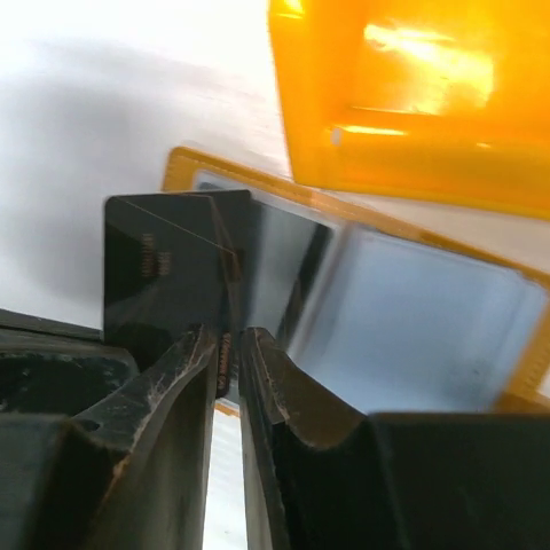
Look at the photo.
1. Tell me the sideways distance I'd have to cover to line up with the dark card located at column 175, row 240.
Left: 0.016 m
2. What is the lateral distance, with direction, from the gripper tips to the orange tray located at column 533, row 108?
Right: 0.098 m
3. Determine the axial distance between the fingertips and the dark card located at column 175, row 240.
0.026 m
